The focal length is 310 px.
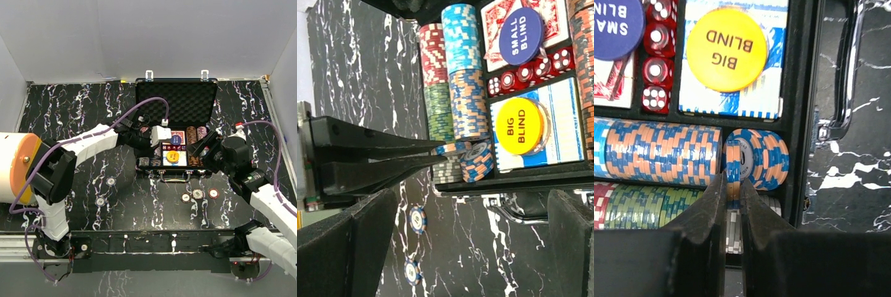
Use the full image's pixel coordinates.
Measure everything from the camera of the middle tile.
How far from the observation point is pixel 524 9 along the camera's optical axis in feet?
0.843

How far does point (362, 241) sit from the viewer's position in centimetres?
11.2

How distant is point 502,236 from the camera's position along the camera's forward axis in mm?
332

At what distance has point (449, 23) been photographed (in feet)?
1.049

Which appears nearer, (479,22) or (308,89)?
(479,22)

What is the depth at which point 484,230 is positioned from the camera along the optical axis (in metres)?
0.354

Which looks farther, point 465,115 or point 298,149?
point 465,115

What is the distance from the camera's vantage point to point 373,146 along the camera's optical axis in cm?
26.2

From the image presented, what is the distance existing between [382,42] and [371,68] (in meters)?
0.057

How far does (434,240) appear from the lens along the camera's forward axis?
43.2 cm

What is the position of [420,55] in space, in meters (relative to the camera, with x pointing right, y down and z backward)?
(-0.028, -0.110, -0.381)

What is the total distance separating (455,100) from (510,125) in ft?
0.234

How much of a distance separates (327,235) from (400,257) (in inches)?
17.58

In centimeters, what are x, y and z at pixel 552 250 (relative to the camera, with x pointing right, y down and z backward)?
(10.1, 9.6, -28.1)

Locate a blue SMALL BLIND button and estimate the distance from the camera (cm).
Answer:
(522, 36), 25.9 cm

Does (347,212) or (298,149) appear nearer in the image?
(347,212)

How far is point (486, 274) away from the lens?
35.4cm

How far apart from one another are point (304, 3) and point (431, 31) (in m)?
0.628
